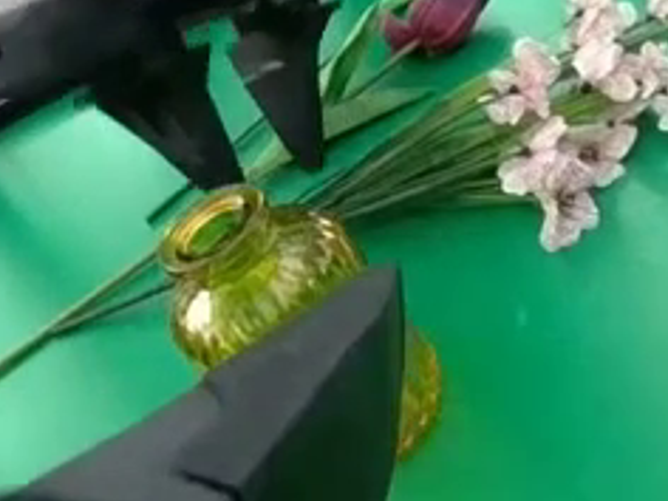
farther target (the spot at (542, 298), the spot at (244, 41)) - the spot at (244, 41)
deeper of the spot at (4, 485) and the spot at (465, 315) - the spot at (4, 485)
the spot at (352, 321) camera distance - 0.087 metres
closer to viewer the spot at (612, 140) vs the spot at (290, 38) - the spot at (612, 140)
the spot at (612, 140)–the spot at (290, 38) distance - 0.154 metres
the spot at (244, 41) ↔ the spot at (4, 485) distance - 0.211 metres
